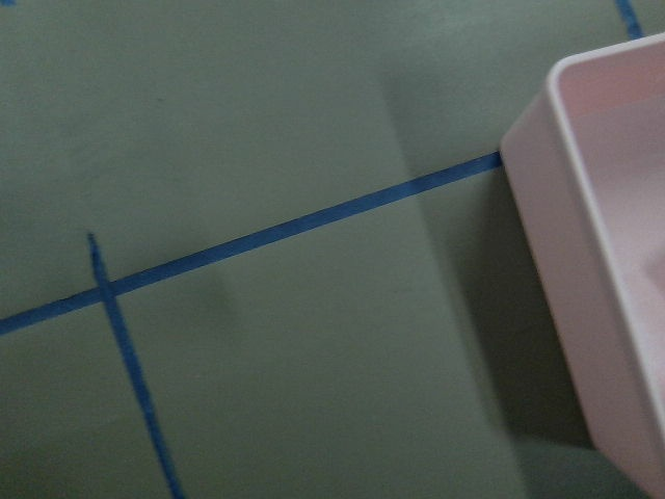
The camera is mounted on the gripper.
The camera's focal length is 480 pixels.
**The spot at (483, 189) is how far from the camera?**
32 cm.

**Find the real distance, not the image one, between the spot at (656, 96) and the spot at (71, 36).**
39 cm.

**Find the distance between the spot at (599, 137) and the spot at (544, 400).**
18 cm.

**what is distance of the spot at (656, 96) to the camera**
32 cm.

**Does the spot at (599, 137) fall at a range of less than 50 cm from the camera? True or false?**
True.

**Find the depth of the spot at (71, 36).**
33 cm.

